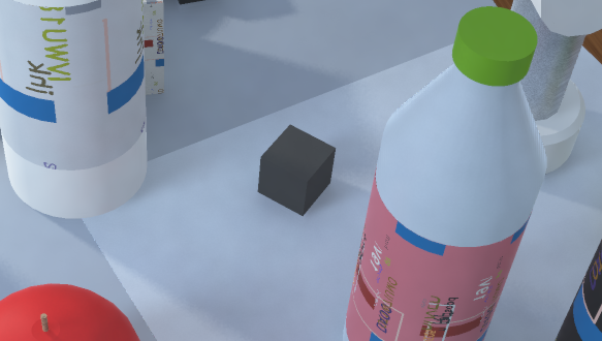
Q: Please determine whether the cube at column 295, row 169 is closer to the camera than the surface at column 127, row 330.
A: nope
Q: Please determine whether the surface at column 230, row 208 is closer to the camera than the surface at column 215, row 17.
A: yep
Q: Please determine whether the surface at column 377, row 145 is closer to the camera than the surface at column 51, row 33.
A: nope
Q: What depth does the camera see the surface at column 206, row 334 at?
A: 58.2 cm
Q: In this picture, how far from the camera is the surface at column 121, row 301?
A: 59.2 cm
